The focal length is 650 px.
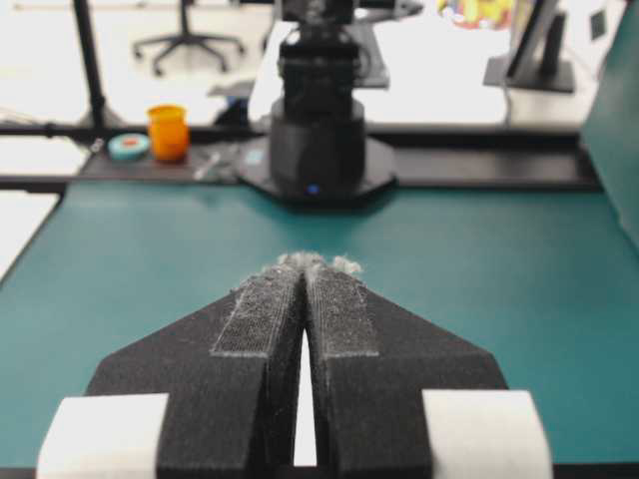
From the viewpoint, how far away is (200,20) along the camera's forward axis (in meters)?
3.45

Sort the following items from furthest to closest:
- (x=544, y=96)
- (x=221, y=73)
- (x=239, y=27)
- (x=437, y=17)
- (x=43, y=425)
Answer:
(x=239, y=27) → (x=221, y=73) → (x=437, y=17) → (x=544, y=96) → (x=43, y=425)

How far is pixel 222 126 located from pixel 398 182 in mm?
298

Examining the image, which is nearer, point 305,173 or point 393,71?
point 305,173

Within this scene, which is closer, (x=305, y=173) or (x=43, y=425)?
(x=43, y=425)

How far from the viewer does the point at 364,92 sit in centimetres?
122.6

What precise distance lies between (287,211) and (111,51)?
2.52 m

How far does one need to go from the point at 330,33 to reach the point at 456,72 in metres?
0.70

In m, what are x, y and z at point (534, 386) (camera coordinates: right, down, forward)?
(0.187, 0.118, 0.553)

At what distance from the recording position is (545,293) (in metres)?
0.68

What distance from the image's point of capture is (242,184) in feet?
2.86

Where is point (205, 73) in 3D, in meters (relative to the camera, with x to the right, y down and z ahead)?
(-0.468, -0.744, 2.753)

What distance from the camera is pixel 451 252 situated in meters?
0.74

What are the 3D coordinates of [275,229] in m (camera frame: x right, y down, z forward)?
(-0.048, -0.023, 0.774)

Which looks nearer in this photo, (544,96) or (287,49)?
(287,49)

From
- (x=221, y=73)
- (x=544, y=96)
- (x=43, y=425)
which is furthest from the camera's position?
(x=221, y=73)

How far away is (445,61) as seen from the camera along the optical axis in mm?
1433

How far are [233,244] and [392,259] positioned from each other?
0.596 feet

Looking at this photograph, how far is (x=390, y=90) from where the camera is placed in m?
1.25

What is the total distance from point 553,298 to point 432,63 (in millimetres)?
874

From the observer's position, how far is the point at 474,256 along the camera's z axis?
2.411 feet

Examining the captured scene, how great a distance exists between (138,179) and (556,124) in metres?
0.68

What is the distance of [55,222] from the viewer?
0.77 m
